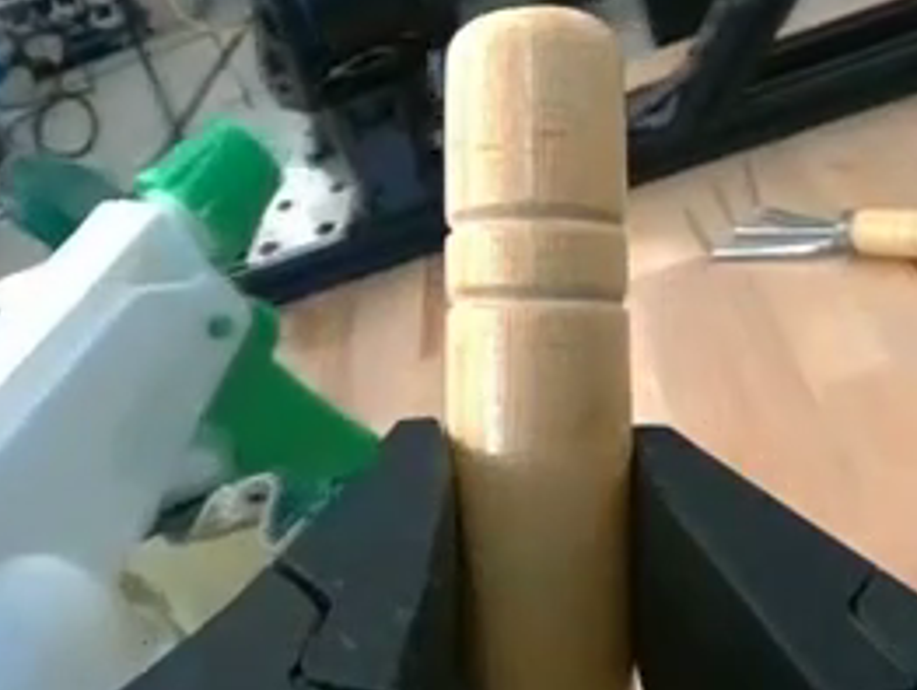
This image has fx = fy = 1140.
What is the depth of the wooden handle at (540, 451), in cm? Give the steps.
True span ≈ 1.5 cm
Edges: (453, 453), (632, 450)
Span in pixels = √((632 − 453)² + (453 − 450)²) = 179 px
Depth = focal length × true span ÷ span in pixels = 1140 × 1.5 ÷ 179 = 9.6 cm
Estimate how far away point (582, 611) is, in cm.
9.4
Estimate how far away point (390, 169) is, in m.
0.52
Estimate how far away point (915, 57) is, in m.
0.48
